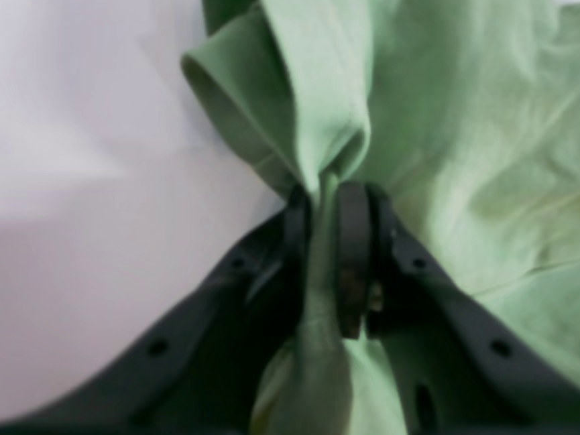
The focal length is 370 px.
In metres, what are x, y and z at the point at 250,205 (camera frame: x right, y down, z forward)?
(-0.011, -0.003, 0.110)

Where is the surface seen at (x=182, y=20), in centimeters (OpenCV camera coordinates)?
(-2.8, -5.3, 10.3)

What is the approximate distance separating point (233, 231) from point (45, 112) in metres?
0.056

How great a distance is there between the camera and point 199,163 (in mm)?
108

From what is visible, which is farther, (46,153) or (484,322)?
(46,153)

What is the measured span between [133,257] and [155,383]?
0.059 metres

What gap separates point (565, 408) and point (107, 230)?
110 mm

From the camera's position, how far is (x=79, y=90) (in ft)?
0.334

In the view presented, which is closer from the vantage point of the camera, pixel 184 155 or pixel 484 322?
pixel 484 322

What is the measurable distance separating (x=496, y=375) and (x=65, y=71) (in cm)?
11.8

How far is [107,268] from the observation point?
10.9cm

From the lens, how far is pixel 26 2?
9.8 cm

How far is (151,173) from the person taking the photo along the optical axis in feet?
0.350

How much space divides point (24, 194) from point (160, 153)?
36mm

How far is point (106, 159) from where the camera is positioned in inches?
4.13

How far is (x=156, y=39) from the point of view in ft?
0.335

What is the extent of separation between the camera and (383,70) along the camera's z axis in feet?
0.390

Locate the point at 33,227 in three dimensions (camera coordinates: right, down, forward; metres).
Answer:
(-0.067, 0.003, 0.105)

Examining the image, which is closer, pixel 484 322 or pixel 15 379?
pixel 484 322

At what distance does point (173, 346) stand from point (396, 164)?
0.087 meters

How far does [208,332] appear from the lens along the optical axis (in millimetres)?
66
